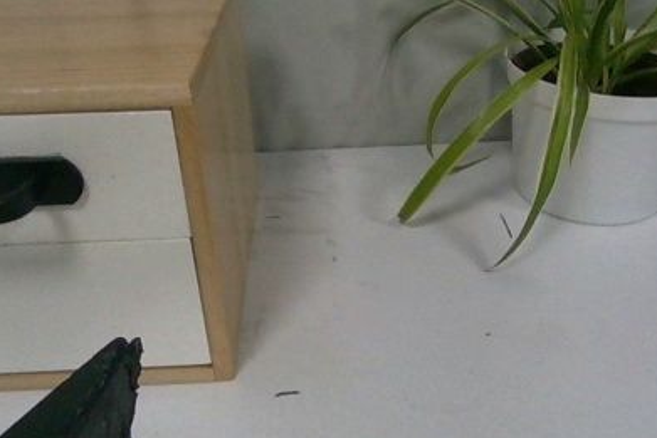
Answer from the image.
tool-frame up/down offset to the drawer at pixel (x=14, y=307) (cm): down: 18.7
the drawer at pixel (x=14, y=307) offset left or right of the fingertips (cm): left: 19.8
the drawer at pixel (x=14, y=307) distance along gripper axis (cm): 23.2
